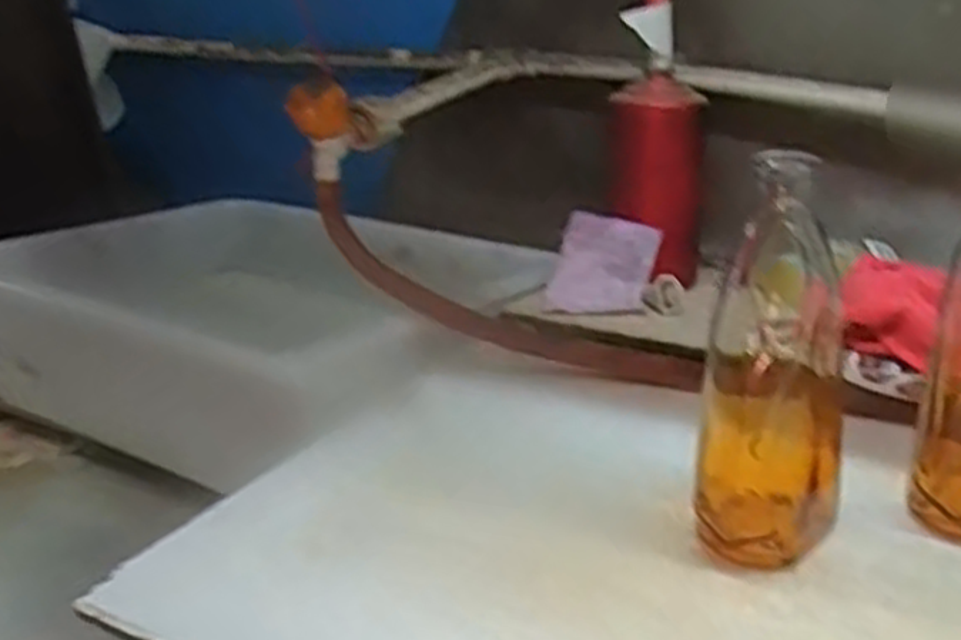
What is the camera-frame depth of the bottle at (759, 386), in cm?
54.7
